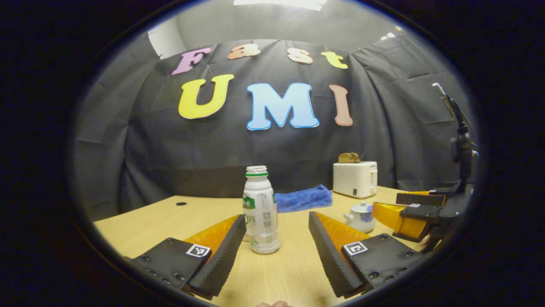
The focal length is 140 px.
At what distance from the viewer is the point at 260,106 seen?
0.666 meters

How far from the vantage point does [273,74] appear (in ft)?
2.273

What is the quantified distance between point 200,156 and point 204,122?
0.666ft

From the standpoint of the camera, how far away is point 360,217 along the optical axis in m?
0.226

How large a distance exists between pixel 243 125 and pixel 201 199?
0.500 m

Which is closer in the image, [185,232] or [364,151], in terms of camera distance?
[185,232]

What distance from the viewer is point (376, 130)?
0.727m

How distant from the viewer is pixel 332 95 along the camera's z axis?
72.3cm

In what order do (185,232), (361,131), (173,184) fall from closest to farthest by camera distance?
(185,232), (173,184), (361,131)

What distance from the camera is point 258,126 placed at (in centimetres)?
65.7

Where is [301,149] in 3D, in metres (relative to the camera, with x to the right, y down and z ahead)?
(0.144, -0.039, 0.682)

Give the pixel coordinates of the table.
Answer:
(149, 221)

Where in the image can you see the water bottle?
(261, 210)

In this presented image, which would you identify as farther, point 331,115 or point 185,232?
point 331,115

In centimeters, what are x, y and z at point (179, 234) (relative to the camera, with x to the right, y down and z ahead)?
(-26.6, 25.4, 25.4)

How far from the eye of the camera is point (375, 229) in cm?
21.8

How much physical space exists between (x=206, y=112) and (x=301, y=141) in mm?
537

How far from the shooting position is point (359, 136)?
2.392 ft

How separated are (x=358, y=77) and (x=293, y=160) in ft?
3.176
